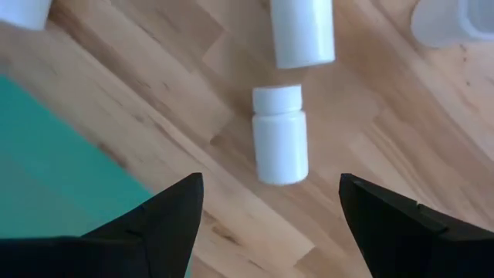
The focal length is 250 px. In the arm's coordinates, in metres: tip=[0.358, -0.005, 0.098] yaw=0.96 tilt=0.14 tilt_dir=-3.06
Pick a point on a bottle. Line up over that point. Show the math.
Bottle: pixel (279, 120)
Where the gripper would land: (275, 141)
Gap right in the picture ≈ 0.002 m
Gap up in the picture ≈ 0.014 m
Picture right, in the arm's axes = (cos(yaw), sin(yaw)) = (cos(0.96), sin(0.96)) = (0.574, 0.819)
Picture up, in the arm's axes = (-sin(yaw), cos(yaw)) = (-0.819, 0.574)
Move = gap right × picture right + gap up × picture up = 0.002 × (0.574, 0.819) + 0.014 × (-0.819, 0.574) = (-0.010, 0.010) m
New position = tip + move = (0.358, -0.005) + (-0.010, 0.010) = (0.348, 0.005) m
Length of the move = √((-0.010)² + 0.010²) = 0.014 m
Lined up before the move (within 0.02 m)? 0.014 < 0.02, so yes
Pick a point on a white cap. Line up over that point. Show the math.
White cap: pixel (276, 100)
Where the gripper would land: (275, 141)
Gap right in the picture ≈ 0.001 m
Gap up in the picture ≈ 0.029 m
Picture right, in the arm's axes = (cos(yaw), sin(yaw)) = (cos(0.96), sin(0.96)) = (0.574, 0.819)
Picture up, in the arm's axes = (-sin(yaw), cos(yaw)) = (-0.819, 0.574)
Move = gap right × picture right + gap up × picture up = 0.001 × (0.574, 0.819) + 0.029 × (-0.819, 0.574) = (-0.023, 0.017) m
New position = tip + move = (0.358, -0.005) + (-0.023, 0.017) = (0.335, 0.012) m
Length of the move = √((-0.023)² + 0.017²) = 0.029 m
Lined up before the move (within 0.02 m)? 0.029 ≥ 0.02, so no
